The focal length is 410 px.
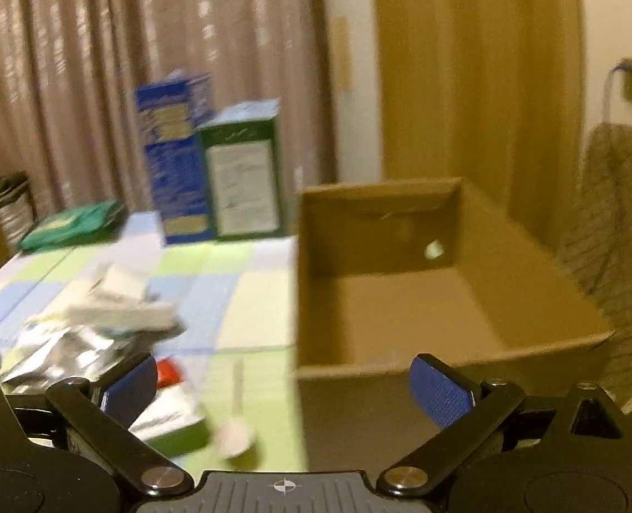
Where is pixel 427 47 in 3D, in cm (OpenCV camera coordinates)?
(22.3, -40.3, 71.4)

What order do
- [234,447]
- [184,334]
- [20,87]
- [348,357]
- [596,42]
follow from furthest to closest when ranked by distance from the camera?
[20,87] > [596,42] > [184,334] > [348,357] > [234,447]

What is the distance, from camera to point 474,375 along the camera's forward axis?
0.711ft

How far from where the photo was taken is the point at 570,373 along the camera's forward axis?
0.222m

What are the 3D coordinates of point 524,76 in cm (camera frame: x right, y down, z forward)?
(45.0, -38.1, 74.6)

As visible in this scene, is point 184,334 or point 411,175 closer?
point 184,334

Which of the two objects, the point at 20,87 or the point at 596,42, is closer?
the point at 596,42

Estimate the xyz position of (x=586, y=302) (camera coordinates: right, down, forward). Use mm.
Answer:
(194, 32, 251)

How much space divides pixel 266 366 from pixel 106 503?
0.377 m

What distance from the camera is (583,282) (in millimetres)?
746

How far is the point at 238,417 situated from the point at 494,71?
0.788m

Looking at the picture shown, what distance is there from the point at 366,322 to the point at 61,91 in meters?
1.621

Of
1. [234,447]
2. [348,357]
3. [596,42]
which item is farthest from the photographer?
[596,42]

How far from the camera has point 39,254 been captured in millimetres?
683

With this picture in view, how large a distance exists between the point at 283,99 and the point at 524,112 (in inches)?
37.71

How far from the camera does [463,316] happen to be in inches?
18.34

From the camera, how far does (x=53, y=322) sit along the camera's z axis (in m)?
0.445

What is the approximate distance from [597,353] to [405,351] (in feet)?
0.738

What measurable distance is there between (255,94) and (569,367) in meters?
1.502

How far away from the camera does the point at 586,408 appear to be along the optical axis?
0.242 ft

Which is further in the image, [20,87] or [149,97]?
[20,87]

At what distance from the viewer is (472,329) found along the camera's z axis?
44.1cm

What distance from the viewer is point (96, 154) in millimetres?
1527
